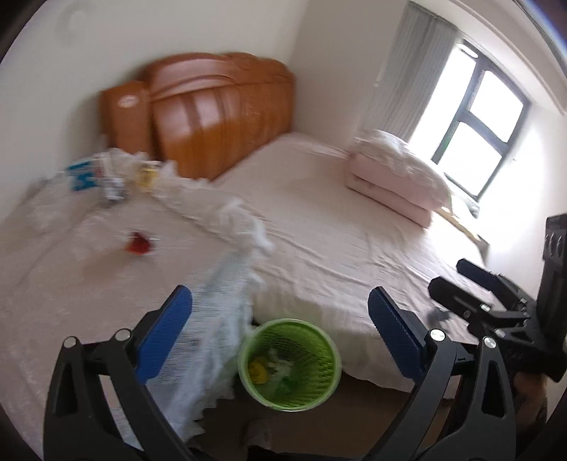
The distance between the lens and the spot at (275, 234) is 32.8in.
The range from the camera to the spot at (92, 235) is 11.2in.
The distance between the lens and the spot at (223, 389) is 20.8in.
